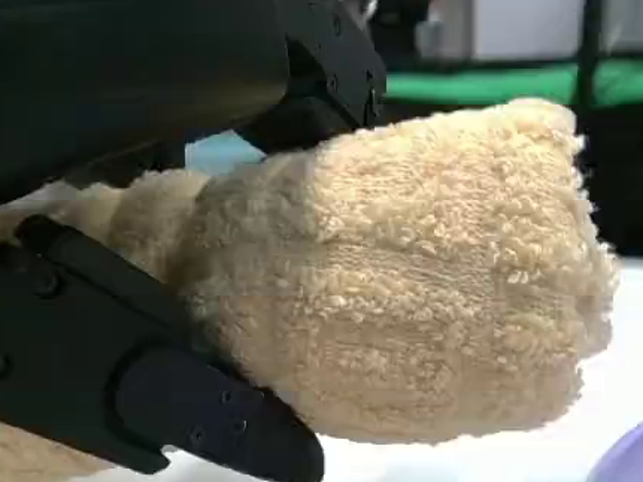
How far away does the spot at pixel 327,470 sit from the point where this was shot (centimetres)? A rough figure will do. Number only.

20

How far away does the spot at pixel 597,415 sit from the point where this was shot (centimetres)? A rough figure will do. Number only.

22

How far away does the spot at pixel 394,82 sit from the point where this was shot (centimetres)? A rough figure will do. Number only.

88

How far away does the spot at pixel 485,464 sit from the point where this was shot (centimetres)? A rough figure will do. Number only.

20

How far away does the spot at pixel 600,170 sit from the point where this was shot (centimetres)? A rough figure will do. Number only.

72

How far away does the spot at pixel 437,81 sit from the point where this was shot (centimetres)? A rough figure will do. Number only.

85

